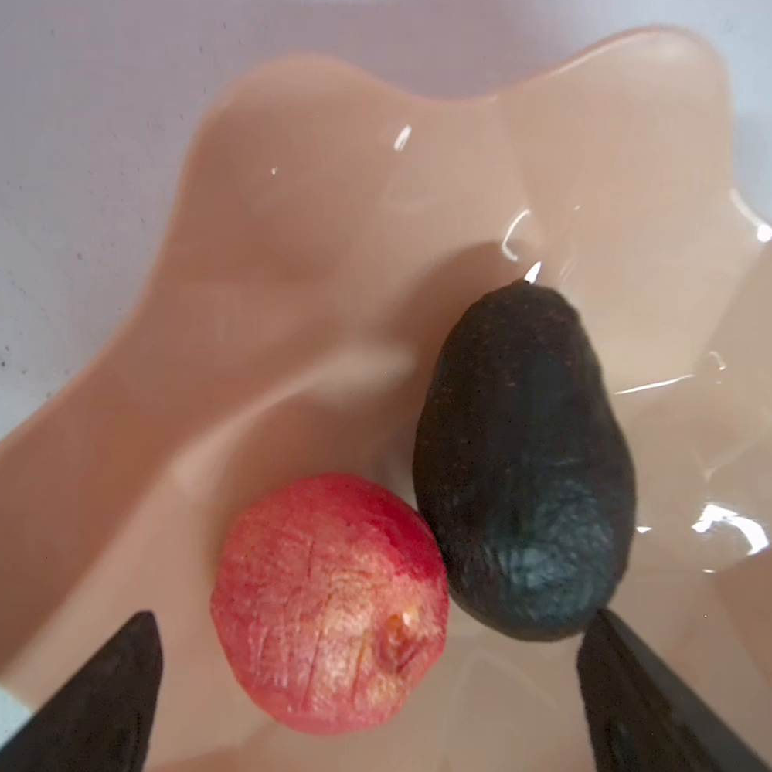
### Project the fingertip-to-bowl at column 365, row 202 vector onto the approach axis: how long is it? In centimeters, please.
About 7.2 cm along the axis.

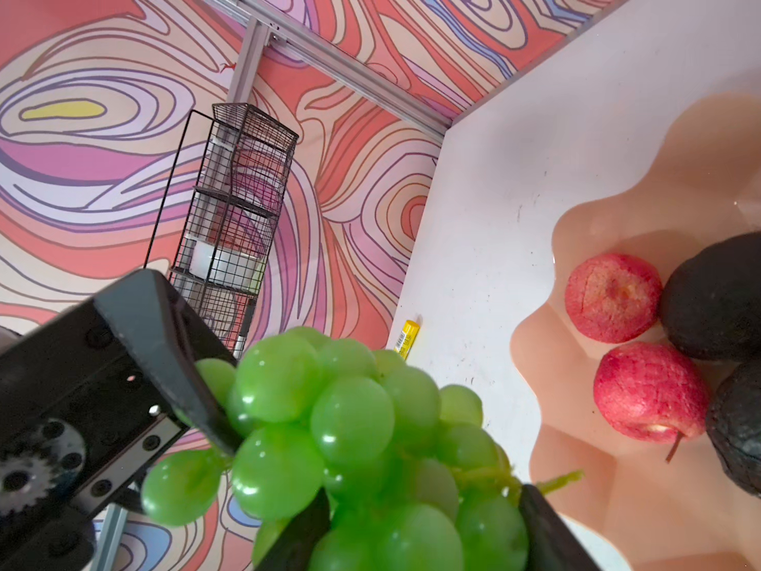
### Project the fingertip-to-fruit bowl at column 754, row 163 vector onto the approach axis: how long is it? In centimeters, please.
About 13.8 cm along the axis.

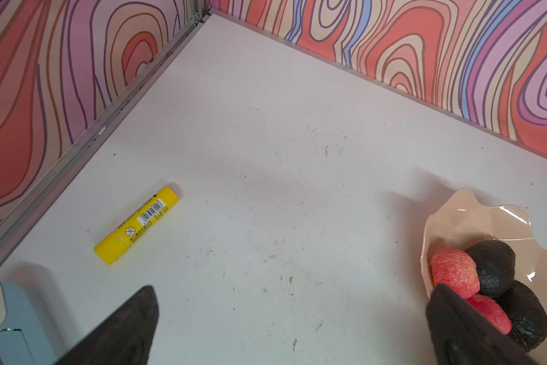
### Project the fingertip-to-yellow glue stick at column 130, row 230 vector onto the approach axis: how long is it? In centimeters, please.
About 18.0 cm along the axis.

